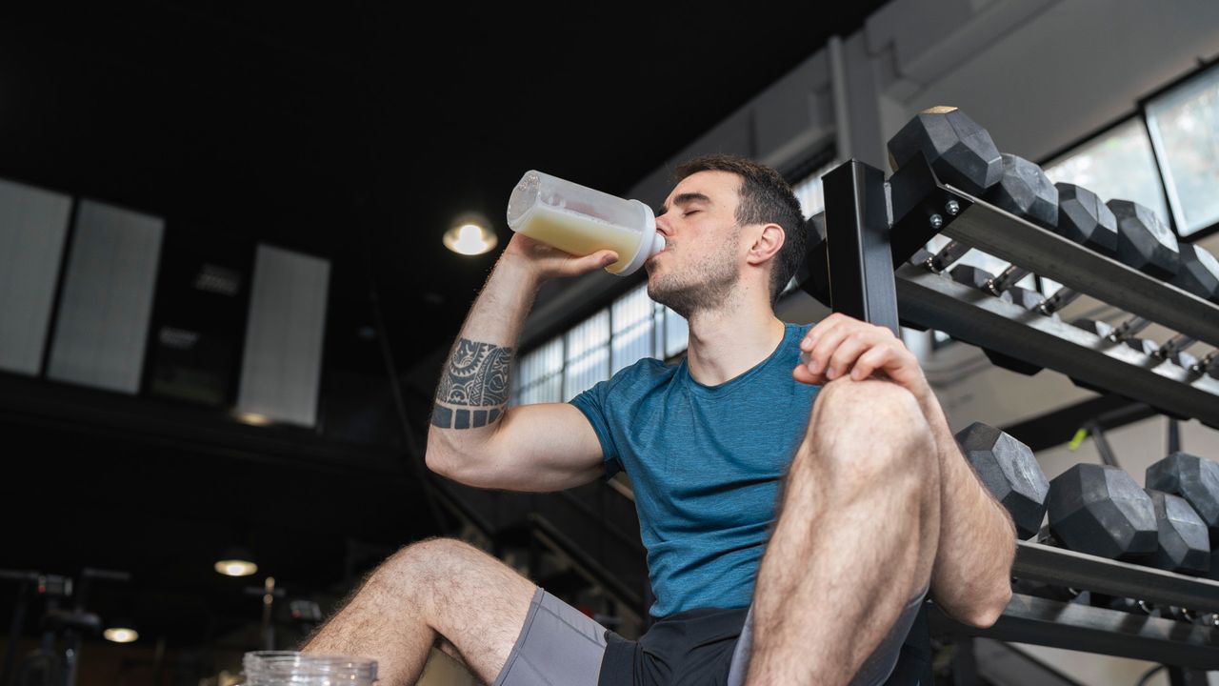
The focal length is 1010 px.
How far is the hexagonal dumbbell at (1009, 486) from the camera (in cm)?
129.8
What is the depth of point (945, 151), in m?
1.290
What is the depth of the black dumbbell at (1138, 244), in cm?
160.2
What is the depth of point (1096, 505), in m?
1.401
